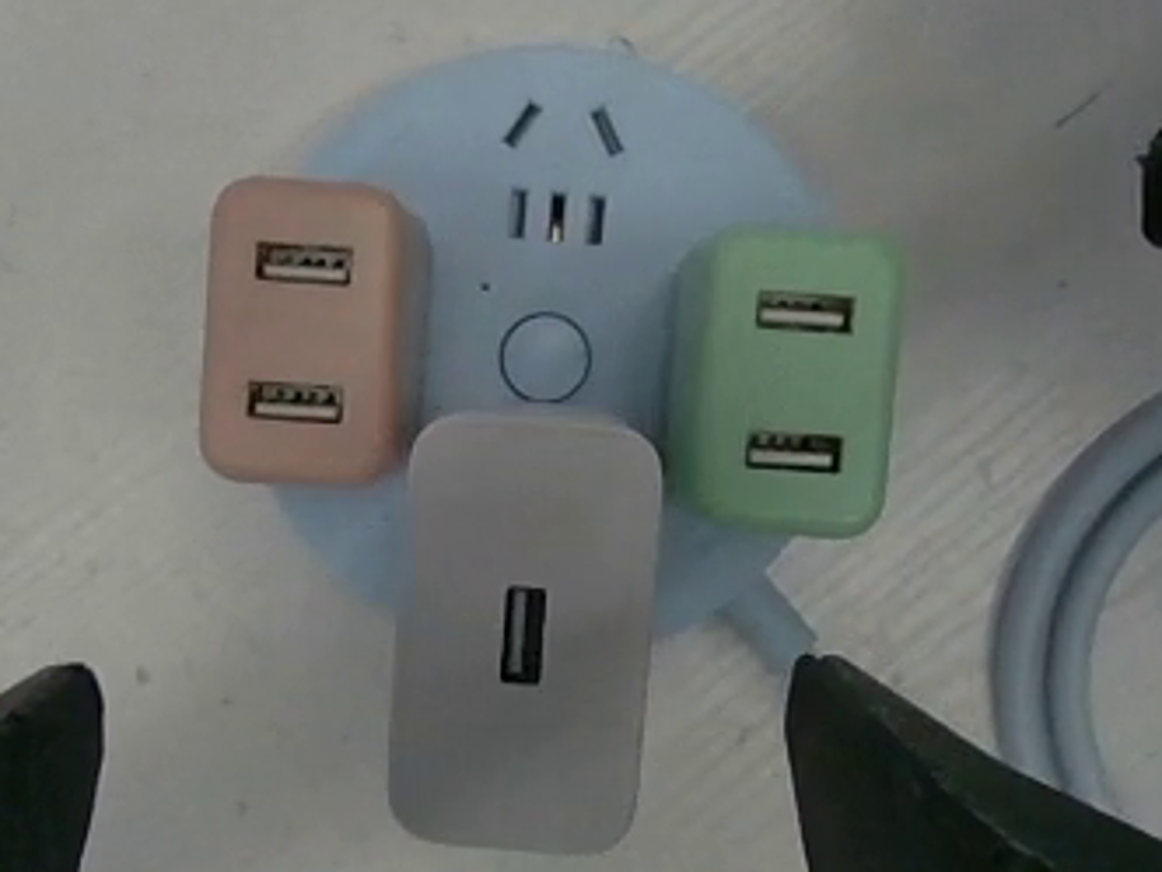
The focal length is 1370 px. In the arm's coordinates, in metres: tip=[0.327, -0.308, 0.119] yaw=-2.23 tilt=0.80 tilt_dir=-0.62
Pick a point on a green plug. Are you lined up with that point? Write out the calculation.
Green plug: at (792, 383)
Going straight down, the gripper lands at: (461, 644)
Offset right in the picture ≈ 0.042 m
Offset up in the picture ≈ 0.032 m
Picture right, in the arm's axes = (cos(yaw), sin(yaw)) = (cos(-2.23), sin(-2.23)) = (-0.612, -0.790)
Picture up, in the arm's axes = (-sin(yaw), cos(yaw)) = (0.790, -0.612)
Move = offset right × picture right + offset up × picture up = 0.042 × (-0.612, -0.790) + 0.032 × (0.790, -0.612) = (0.000, -0.053) m
New position = tip + move = (0.327, -0.308) + (0.000, -0.053) = (0.327, -0.361) m
Length of the move = √(0.000² + (-0.053)²) = 0.053 m
Lined up (within 0.02 m)? 0.053 ≥ 0.02, so no
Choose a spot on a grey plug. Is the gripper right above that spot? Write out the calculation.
Grey plug: at (523, 635)
Going straight down, the gripper lands at: (461, 644)
Offset right in the picture ≈ 0.008 m
Offset up in the picture ≈ 0.001 m
Picture right, in the arm's axes = (cos(yaw), sin(yaw)) = (cos(-2.23), sin(-2.23)) = (-0.612, -0.790)
Picture up, in the arm's axes = (-sin(yaw), cos(yaw)) = (0.790, -0.612)
Move = offset right × picture right + offset up × picture up = 0.008 × (-0.612, -0.790) + 0.001 × (0.790, -0.612) = (-0.004, -0.007) m
New position = tip + move = (0.327, -0.308) + (-0.004, -0.007) = (0.323, -0.315) m
Length of the move = √((-0.004)² + (-0.007)²) = 0.008 m
Lined up (within 0.02 m)? 0.008 < 0.02, so yes
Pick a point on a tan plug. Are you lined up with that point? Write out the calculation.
Tan plug: at (309, 327)
Going straight down, the gripper lands at: (461, 644)
Offset right in the picture ≈ -0.020 m
Offset up in the picture ≈ 0.039 m
Picture right, in the arm's axes = (cos(yaw), sin(yaw)) = (cos(-2.23), sin(-2.23)) = (-0.612, -0.790)
Picture up, in the arm's axes = (-sin(yaw), cos(yaw)) = (0.790, -0.612)
Move = offset right × picture right + offset up × picture up = -0.020 × (-0.612, -0.790) + 0.039 × (0.790, -0.612) = (0.043, -0.008) m
New position = tip + move = (0.327, -0.308) + (0.043, -0.008) = (0.370, -0.316) m
Length of the move = √(0.043² + (-0.008)²) = 0.044 m
Lined up (within 0.02 m)? 0.044 ≥ 0.02, so no
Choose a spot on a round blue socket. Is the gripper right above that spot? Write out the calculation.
Round blue socket: at (572, 180)
Going straight down, the gripper lands at: (461, 644)
Offset right in the picture ≈ 0.014 m
Offset up in the picture ≈ 0.069 m
Picture right, in the arm's axes = (cos(yaw), sin(yaw)) = (cos(-2.23), sin(-2.23)) = (-0.612, -0.790)
Picture up, in the arm's axes = (-sin(yaw), cos(yaw)) = (0.790, -0.612)
Move = offset right × picture right + offset up × picture up = 0.014 × (-0.612, -0.790) + 0.069 × (0.790, -0.612) = (0.046, -0.053) m
New position = tip + move = (0.327, -0.308) + (0.046, -0.053) = (0.373, -0.361) m
Length of the move = √(0.046² + (-0.053)²) = 0.070 m
Lined up (within 0.02 m)? 0.070 ≥ 0.02, so no
